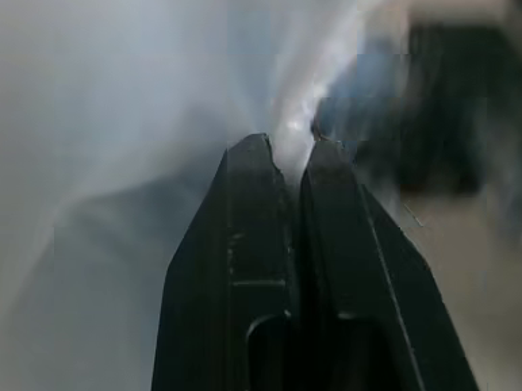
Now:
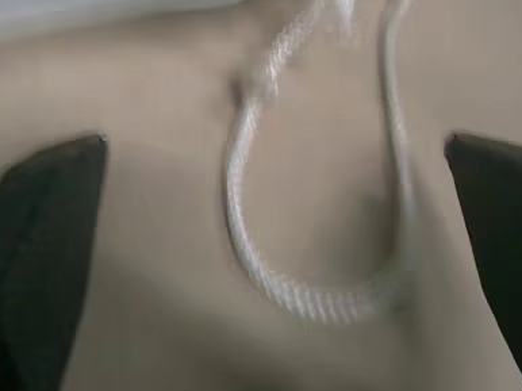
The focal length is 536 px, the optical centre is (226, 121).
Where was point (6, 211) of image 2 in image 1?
on the gripper
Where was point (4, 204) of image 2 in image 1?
on the gripper
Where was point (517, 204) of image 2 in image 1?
on the gripper
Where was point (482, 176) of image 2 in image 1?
on the gripper
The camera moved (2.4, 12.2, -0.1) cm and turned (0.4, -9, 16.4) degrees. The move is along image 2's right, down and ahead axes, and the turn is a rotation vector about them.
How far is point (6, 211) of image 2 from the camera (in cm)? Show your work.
Match in image 1: it moves with the camera, so can't triangulate
Depth by eye: about 7.0 cm
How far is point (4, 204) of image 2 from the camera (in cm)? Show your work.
Match in image 1: it moves with the camera, so can't triangulate
Depth by eye: about 7.2 cm
